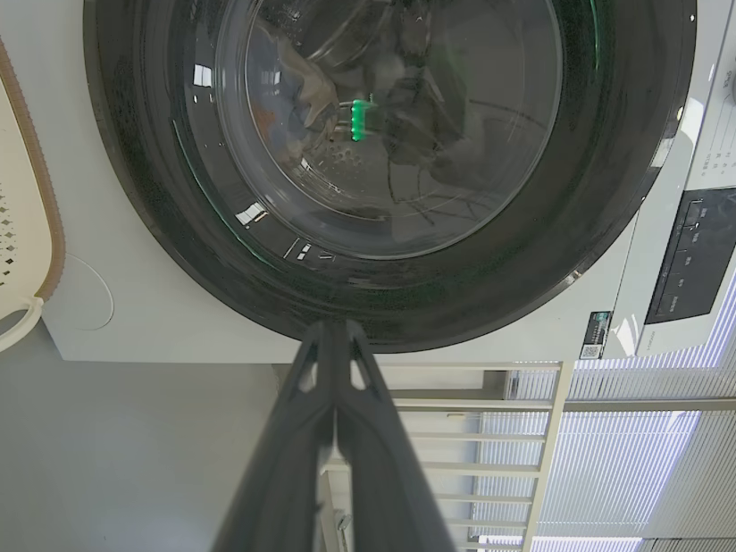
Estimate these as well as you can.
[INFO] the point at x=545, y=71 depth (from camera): 34.9 centimeters
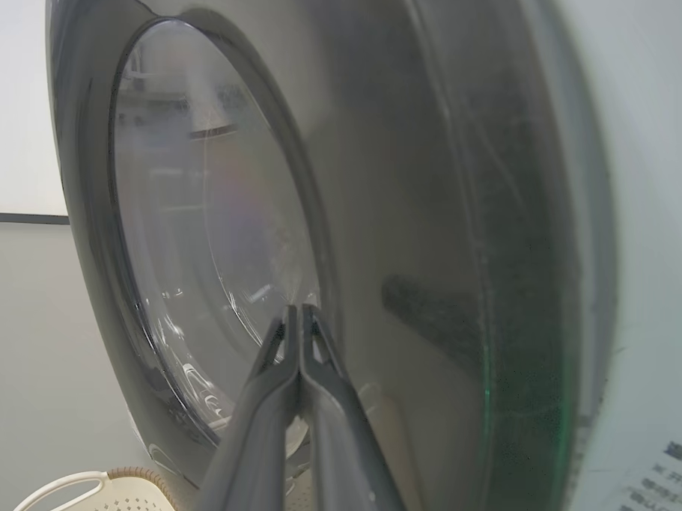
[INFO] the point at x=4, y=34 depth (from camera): 110.5 centimeters
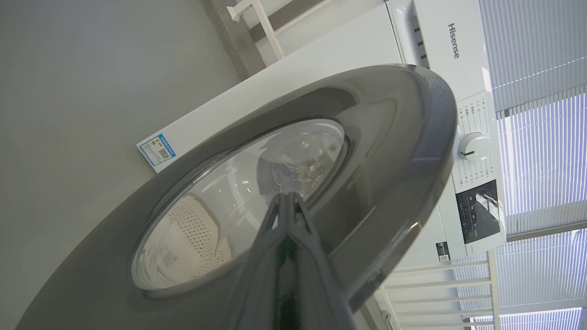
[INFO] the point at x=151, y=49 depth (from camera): 73.3 centimeters
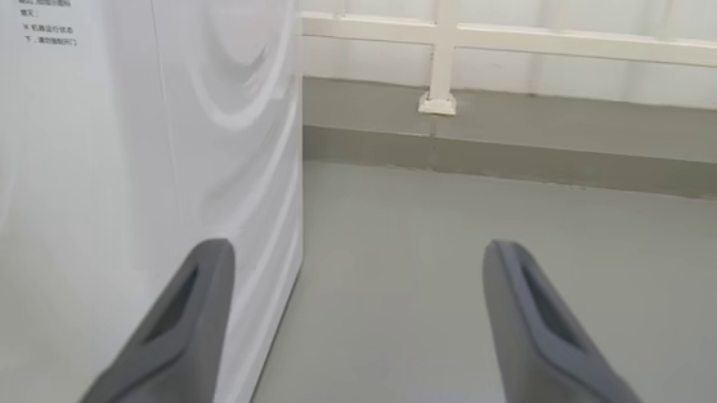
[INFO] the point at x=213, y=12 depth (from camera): 41.8 centimeters
